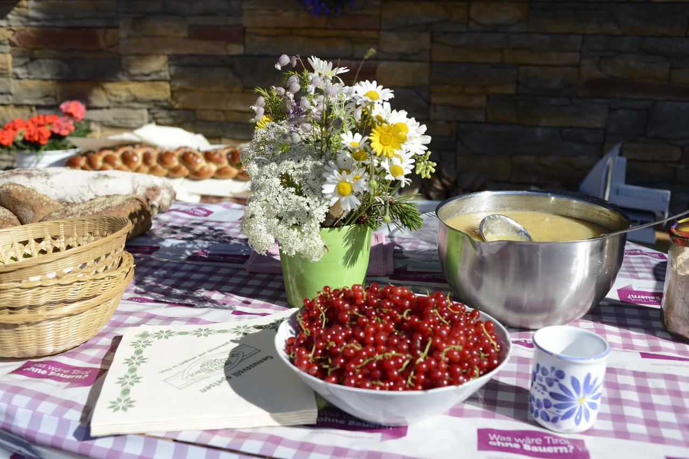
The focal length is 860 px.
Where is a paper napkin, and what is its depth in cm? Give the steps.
Pixel: (201, 380)
Endpoints: (103, 387), (310, 389)
Apparent span = √((310 - 103)² + (389 - 387)²) = 207 px
Physical span ≈ 20.3 cm
Distance = focal length × physical span / apparent span = 860 × 20.3 / 207 = 84.3 cm
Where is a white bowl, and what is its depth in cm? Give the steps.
Pixel: (391, 399)
Endpoints: (285, 364), (482, 387)
Apparent span = √((482 - 285)² + (387 - 364)²) = 198 px
Physical span ≈ 17.6 cm
Distance = focal length × physical span / apparent span = 860 × 17.6 / 198 = 76.4 cm
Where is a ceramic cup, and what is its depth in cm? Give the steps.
Pixel: (567, 378)
Endpoints: (563, 431), (571, 326)
Apparent span = √((571 - 563)² + (431 - 326)²) = 105 px
Physical span ≈ 9.5 cm
Distance = focal length × physical span / apparent span = 860 × 9.5 / 105 = 77.8 cm
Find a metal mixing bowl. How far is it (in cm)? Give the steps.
Pixel: (532, 264)
Endpoints: (440, 255), (621, 261)
Apparent span = √((621 - 440)² + (261 - 255)²) = 181 px
Physical span ≈ 19.5 cm
Distance = focal length × physical span / apparent span = 860 × 19.5 / 181 = 92.7 cm
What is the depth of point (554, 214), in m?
1.078
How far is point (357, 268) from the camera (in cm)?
101.5
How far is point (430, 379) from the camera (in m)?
0.762
